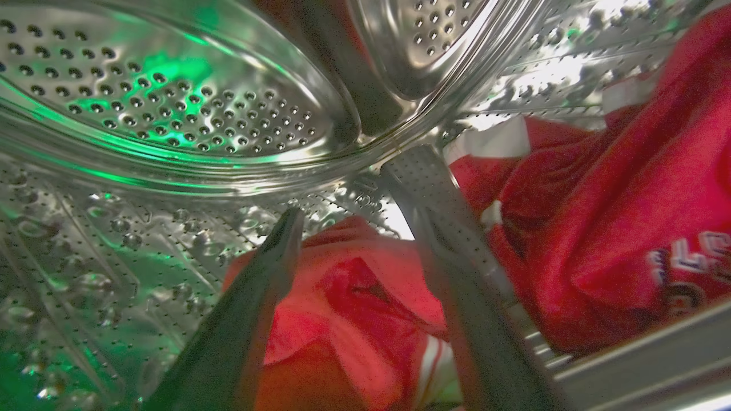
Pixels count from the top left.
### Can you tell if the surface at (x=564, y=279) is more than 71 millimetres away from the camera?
Yes

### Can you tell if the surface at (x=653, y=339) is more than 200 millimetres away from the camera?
No

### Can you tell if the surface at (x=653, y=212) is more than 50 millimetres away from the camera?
Yes

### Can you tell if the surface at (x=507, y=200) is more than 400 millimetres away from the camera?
No

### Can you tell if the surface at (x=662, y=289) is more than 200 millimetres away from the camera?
No

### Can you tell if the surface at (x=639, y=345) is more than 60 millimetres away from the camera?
Yes

